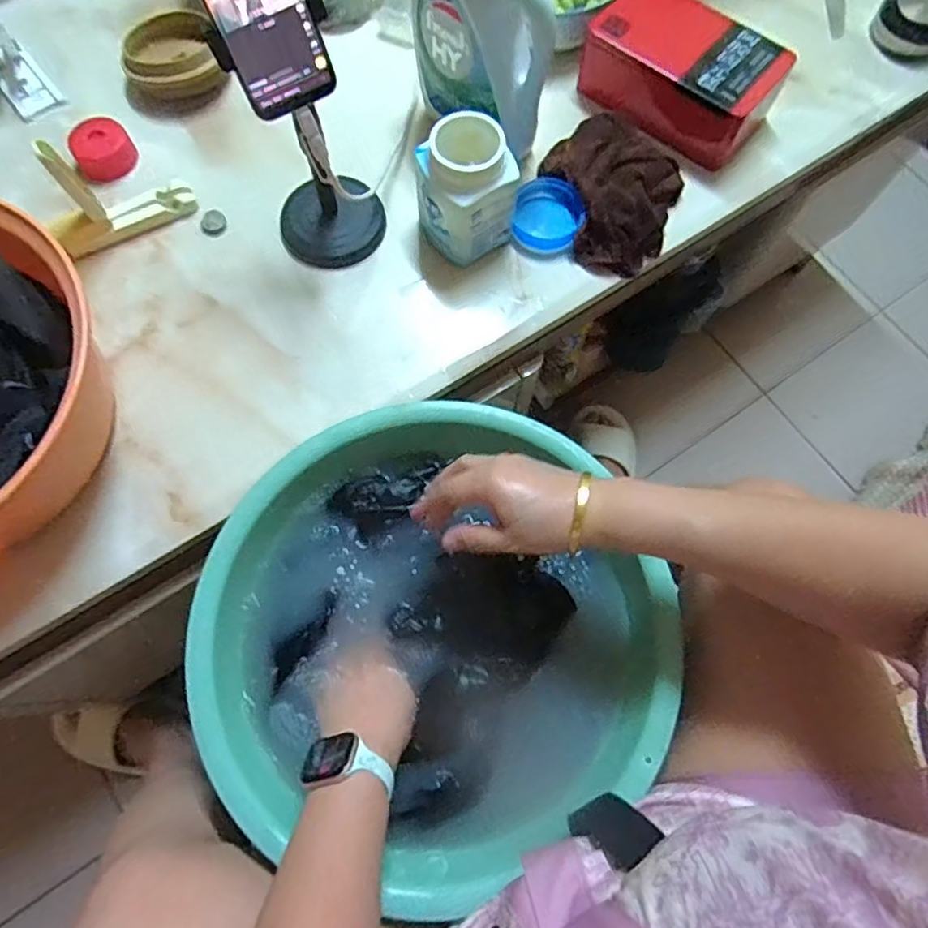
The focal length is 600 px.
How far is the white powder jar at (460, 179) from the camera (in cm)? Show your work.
Edge pixels: (465, 110), (465, 267)
Actual size ~ 15.5 cm
Apparent size = 267 - 110 = 157 px
Distance = focal length * actual size / apparent size = 600 * 15.5 / 157 = 59.2 cm
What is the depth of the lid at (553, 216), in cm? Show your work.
Edge pixels: (548, 176), (548, 258)
Actual size ~ 8.7 cm
Apparent size = 258 - 176 = 82 px
Distance = focal length * actual size / apparent size = 600 * 8.7 / 82 = 63.7 cm
